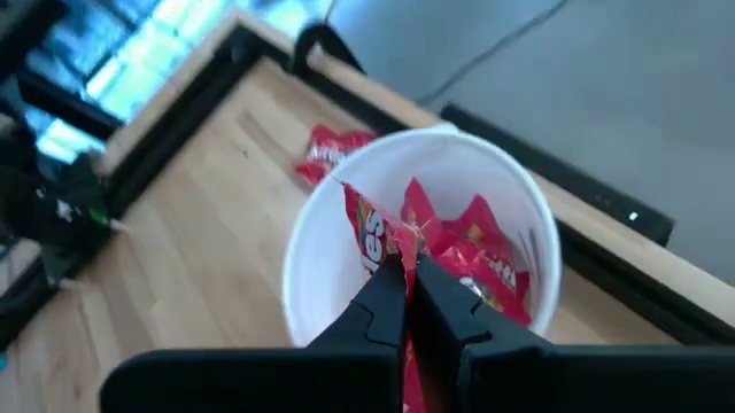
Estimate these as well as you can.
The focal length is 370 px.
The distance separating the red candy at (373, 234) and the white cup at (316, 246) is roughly 127 mm.
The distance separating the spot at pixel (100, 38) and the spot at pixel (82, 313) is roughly 3364 mm.
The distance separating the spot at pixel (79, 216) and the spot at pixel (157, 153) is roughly 130 mm.
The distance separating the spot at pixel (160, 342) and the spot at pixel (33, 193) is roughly 265 mm.
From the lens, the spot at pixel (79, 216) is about 497 mm away.
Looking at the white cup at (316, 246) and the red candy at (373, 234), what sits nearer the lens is the red candy.
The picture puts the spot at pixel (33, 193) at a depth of 465 mm.
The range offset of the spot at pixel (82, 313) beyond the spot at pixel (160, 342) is 78 mm.
